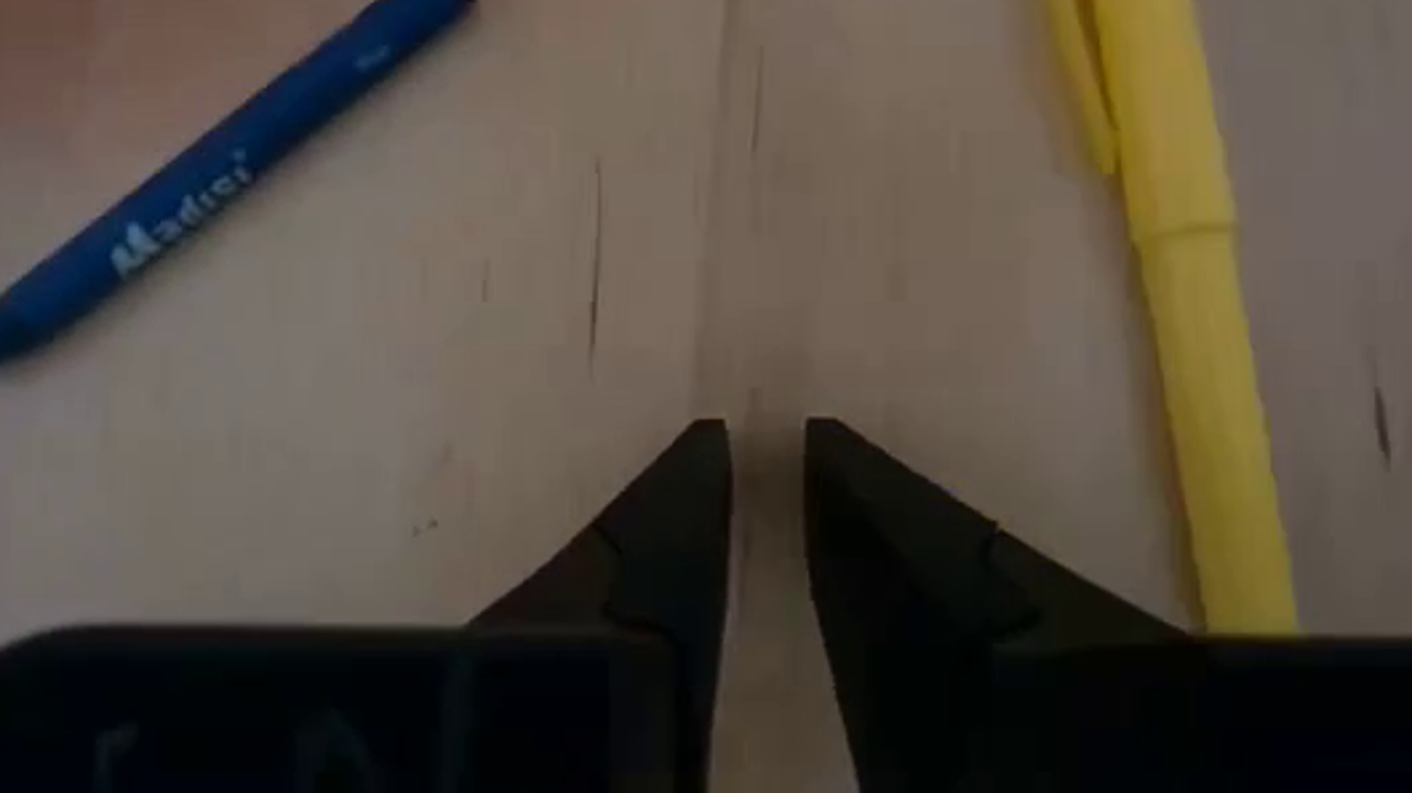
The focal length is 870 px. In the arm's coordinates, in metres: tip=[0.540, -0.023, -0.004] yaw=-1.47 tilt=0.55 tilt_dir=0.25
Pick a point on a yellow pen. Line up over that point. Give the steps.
Yellow pen: pixel (1175, 206)
Spot straight below the gripper: (779, 470)
Gap right in the image ≈ 0.045 m
Gap up in the image ≈ 0.029 m
Image right, in the arm's axes = (cos(yaw), sin(yaw)) = (cos(-1.47), sin(-1.47)) = (0.101, -0.995)
Image up, in the arm's axes = (-sin(yaw), cos(yaw)) = (0.995, 0.101)
Move = gap right × image right + gap up × image up = 0.045 × (0.101, -0.995) + 0.029 × (0.995, 0.101) = (0.033, -0.042) m
Target = tip + move = (0.540, -0.023) + (0.033, -0.042) = (0.573, -0.065) m
Length of the move = √(0.033² + (-0.042)²) = 0.053 m
Lined up to begin with (within 0.02 m)? 0.053 ≥ 0.02, so no
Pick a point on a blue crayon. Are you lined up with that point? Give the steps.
Blue crayon: pixel (214, 169)
Spot straight below the gripper: (779, 470)
Gap right in the image ≈ -0.071 m
Gap up in the image ≈ 0.037 m
Image right, in the arm's axes = (cos(yaw), sin(yaw)) = (cos(-1.47), sin(-1.47)) = (0.101, -0.995)
Image up, in the arm's axes = (-sin(yaw), cos(yaw)) = (0.995, 0.101)
Move = gap right × image right + gap up × image up = -0.071 × (0.101, -0.995) + 0.037 × (0.995, 0.101) = (0.030, 0.074) m
Target = tip + move = (0.540, -0.023) + (0.030, 0.074) = (0.570, 0.051) m
Length of the move = √(0.030² + 0.074²) = 0.080 m
Lined up (within 0.02 m)? 0.080 ≥ 0.02, so no
